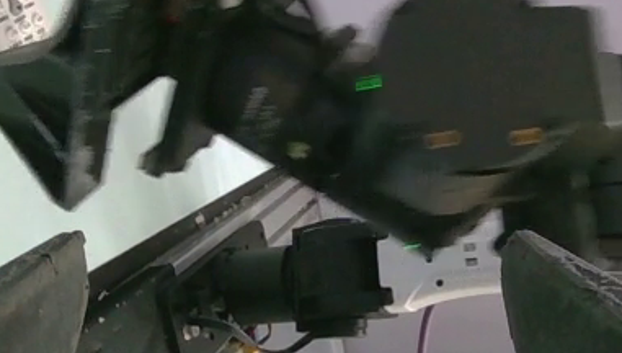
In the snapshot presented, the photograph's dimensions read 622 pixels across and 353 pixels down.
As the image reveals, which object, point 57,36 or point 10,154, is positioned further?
point 10,154

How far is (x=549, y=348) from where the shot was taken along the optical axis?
12.0 centimetres

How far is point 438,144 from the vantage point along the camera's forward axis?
17.7 cm

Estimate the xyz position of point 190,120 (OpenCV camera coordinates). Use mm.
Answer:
(-45, -21, 261)

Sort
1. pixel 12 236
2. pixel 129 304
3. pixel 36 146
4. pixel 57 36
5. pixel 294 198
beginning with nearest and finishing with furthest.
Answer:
1. pixel 57 36
2. pixel 36 146
3. pixel 12 236
4. pixel 129 304
5. pixel 294 198

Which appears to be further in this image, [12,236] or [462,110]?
[12,236]

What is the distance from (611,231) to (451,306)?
2.110 ft

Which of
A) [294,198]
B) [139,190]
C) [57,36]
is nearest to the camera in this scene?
[57,36]

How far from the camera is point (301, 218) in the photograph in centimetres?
81.3

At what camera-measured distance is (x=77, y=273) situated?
0.14 meters

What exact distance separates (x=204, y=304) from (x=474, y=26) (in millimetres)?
406

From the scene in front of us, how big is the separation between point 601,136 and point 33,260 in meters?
0.15

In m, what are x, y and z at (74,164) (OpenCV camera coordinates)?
(-0.086, -0.005, 0.254)

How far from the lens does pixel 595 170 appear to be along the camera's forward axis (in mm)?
247

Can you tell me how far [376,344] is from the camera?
0.91 metres

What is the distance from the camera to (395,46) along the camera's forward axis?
183 mm

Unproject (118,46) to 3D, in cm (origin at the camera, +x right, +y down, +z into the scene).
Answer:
(-6.0, -4.0, 21.7)

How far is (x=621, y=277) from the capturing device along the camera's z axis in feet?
0.82

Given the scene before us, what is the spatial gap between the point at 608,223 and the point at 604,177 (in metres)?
0.02

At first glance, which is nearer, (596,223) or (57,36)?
(57,36)

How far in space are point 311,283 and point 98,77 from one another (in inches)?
12.83

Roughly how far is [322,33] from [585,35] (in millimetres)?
105

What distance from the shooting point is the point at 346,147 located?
0.827ft
